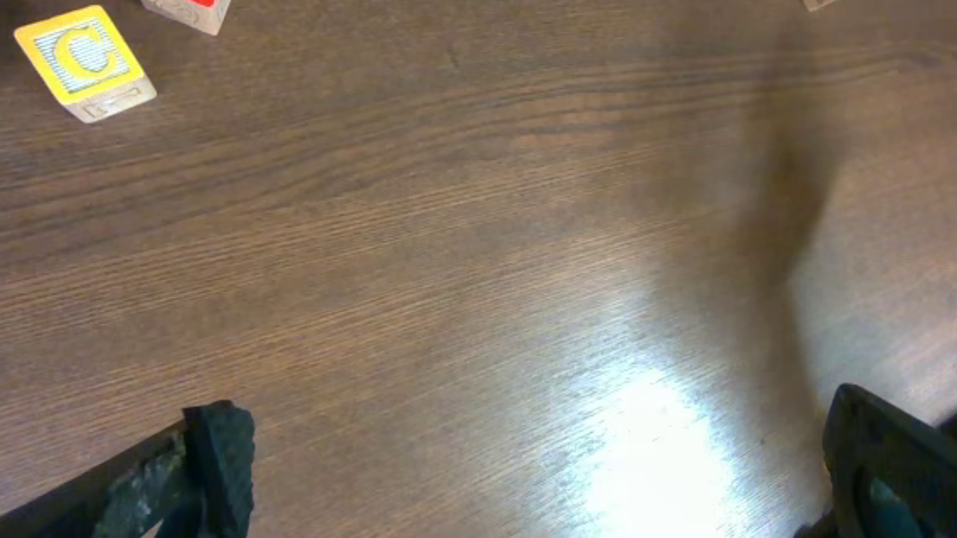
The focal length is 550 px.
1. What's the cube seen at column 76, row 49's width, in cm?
3.0
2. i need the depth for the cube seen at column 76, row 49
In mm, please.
202
